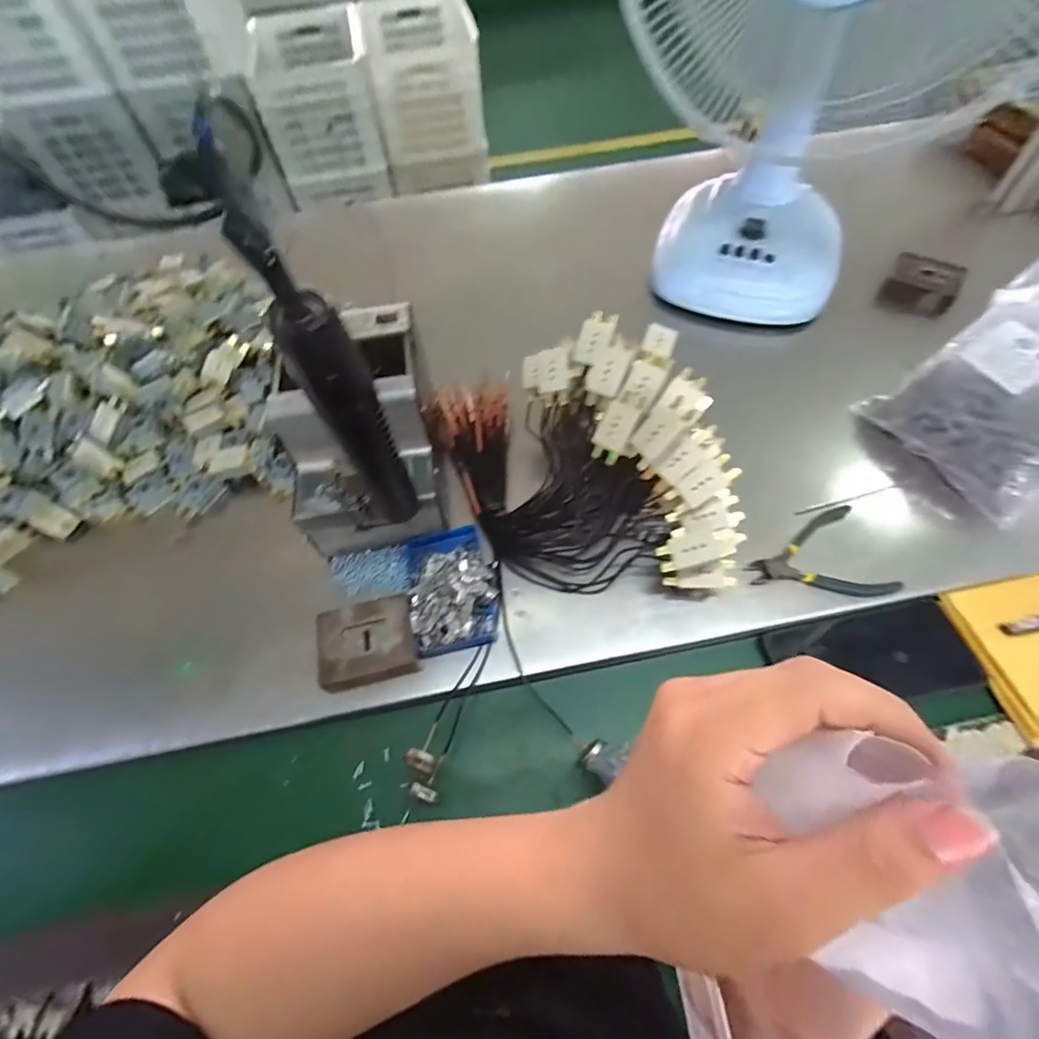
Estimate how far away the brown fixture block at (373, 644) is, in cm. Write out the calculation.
Edge pixels: (317, 655), (413, 635)
Real span parallel to the image plane ≈ 8.3 cm
Span in the image = sqrt((413 - 317)^2 + (655 - 635)^2) = 98 px
Focal length ≈ 500 px
Distance = focal length * real span / span in the image = 500 * 8.3 / 98 = 42.3 cm
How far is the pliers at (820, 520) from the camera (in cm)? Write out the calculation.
Edge pixels: (751, 582), (902, 583)
Real span parallel to the image plane ≈ 13.9 cm
Span in the image = sqrt((902 - 751)^2 + (583 - 582)^2) = 151 px
Distance = focal length * real span / span in the image = 500 * 13.9 / 151 = 46.0 cm
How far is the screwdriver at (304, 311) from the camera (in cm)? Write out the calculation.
Edge pixels: (199, 96), (401, 521)
Real span parallel to the image plane ≈ 28.6 cm
Span in the image = sqrt((401 - 199)^2 + (521 - 96)^2) = 471 px
Distance = focal length * real span / span in the image = 500 * 28.6 / 471 = 30.4 cm
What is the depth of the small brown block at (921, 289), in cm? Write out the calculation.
Edge pixels: (886, 276), (958, 295)
Real span parallel to the image plane ≈ 9.7 cm
Span in the image = sqrt((958 - 886)^2 + (295 - 276)^2) = 74 px
Distance = focal length * real span / span in the image = 500 * 9.7 / 74 = 65.5 cm
